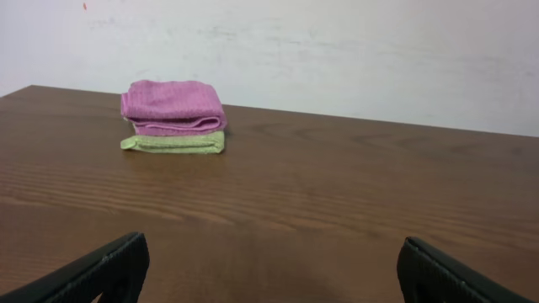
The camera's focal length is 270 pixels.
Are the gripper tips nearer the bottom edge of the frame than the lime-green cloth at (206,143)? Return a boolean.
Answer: True.
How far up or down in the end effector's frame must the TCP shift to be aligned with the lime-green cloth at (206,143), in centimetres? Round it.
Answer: Down 11 cm.
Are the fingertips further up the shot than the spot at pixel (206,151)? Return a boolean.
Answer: False.
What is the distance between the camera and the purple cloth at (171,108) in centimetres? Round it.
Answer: 43 cm.
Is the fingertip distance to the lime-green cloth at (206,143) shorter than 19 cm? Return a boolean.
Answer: False
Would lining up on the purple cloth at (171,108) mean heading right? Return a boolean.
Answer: False
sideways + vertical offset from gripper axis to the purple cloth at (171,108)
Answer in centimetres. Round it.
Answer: Left 16 cm, down 6 cm.
